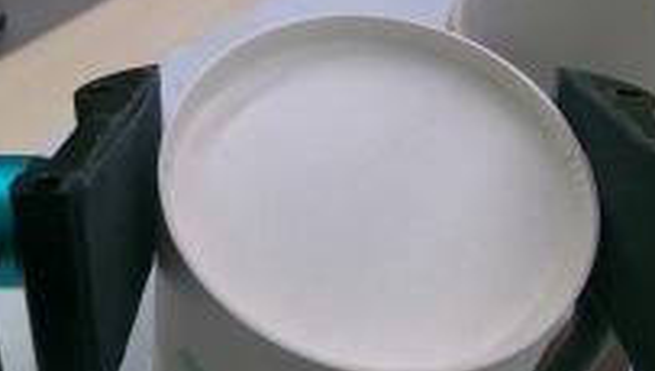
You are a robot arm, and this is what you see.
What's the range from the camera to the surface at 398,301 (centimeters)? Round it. Approx. 8 cm.
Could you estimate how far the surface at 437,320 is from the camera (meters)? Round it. Approx. 0.08 m.
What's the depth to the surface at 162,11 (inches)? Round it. Approx. 15 in.
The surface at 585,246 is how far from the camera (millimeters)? Approx. 89 mm.
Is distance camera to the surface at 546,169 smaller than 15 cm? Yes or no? Yes.
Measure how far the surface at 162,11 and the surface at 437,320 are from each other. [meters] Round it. Approx. 0.33 m.
